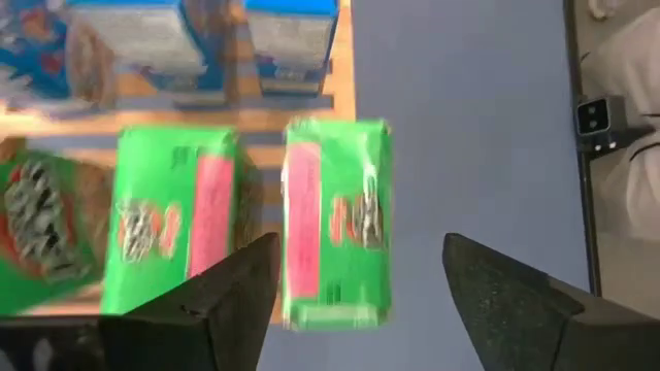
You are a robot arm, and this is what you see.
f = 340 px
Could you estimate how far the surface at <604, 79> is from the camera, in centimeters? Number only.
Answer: 43.5
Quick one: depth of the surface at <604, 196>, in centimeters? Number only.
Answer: 44.7
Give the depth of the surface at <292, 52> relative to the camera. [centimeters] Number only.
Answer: 16.2
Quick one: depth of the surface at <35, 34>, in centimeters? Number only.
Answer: 16.3
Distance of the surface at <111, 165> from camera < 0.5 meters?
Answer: yes
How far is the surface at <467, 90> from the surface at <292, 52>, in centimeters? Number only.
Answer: 34.7
